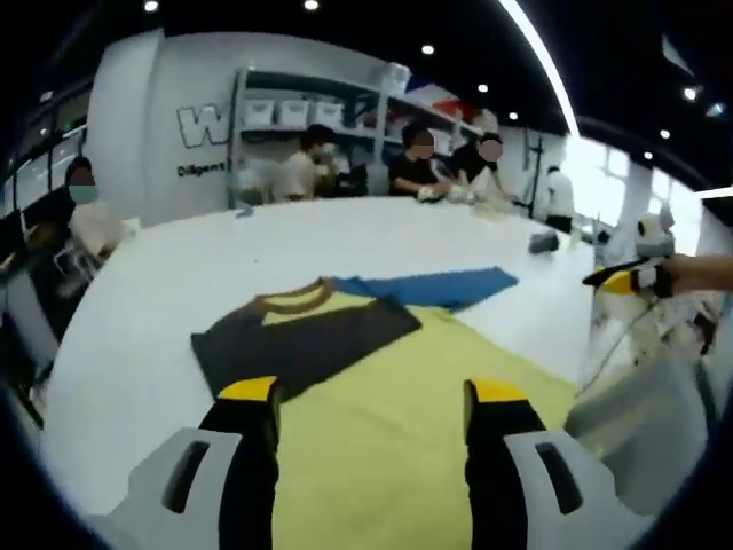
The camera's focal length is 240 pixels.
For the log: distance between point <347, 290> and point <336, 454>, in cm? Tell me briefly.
The direct distance between point <347, 290> and point <336, 454> works out to 27.8cm.
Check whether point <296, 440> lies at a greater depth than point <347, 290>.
No
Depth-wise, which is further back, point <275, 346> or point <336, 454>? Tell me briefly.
For point <275, 346> versus point <336, 454>, the deeper object is point <275, 346>.
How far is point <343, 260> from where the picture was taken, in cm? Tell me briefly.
Looking through the camera, point <343, 260> is about 53.7cm away.
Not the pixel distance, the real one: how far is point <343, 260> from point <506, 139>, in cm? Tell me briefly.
The straight-line distance between point <343, 260> and point <506, 139> is 568.3cm.
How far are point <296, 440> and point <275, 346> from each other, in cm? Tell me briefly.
In the real scene, point <296, 440> and point <275, 346> are separated by 13.0cm, point to point.
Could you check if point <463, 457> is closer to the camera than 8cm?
No
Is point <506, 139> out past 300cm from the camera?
Yes
